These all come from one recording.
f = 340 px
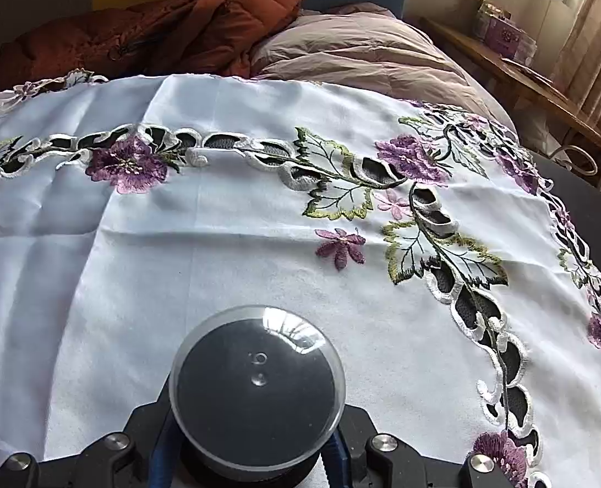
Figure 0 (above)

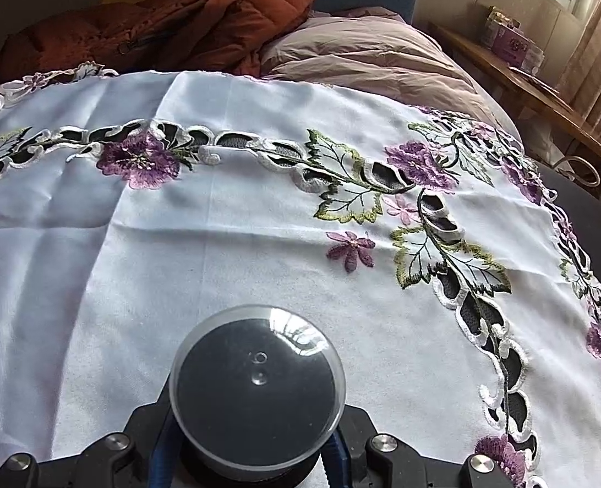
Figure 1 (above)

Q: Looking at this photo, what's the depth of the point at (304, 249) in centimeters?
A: 18 centimetres
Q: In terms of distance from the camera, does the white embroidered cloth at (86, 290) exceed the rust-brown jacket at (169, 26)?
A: no
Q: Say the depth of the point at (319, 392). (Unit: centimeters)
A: 7 centimetres
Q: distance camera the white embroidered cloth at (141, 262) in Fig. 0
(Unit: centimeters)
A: 15 centimetres
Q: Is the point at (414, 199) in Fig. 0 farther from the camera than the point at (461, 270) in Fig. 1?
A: yes
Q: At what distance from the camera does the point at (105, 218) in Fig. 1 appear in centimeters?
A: 16 centimetres
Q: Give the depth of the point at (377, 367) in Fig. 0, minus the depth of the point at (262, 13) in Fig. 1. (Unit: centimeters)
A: -31 centimetres
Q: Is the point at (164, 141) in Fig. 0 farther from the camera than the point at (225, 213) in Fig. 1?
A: yes
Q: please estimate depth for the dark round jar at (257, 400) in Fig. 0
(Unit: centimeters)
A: 7 centimetres
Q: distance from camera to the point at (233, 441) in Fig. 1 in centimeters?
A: 6 centimetres
